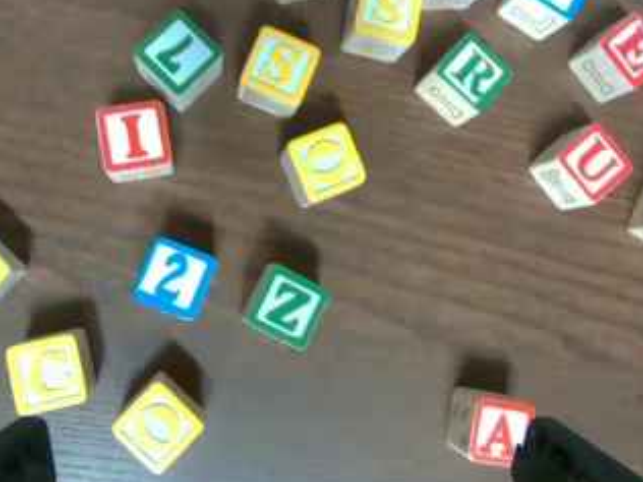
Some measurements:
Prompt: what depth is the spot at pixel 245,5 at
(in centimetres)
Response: It's 33.2 cm away.

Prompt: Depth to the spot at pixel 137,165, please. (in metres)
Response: About 0.288 m.

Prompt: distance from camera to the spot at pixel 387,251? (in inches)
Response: About 13.3 in.

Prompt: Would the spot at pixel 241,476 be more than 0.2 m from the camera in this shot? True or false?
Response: True

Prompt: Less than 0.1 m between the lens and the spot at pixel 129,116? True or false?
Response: False

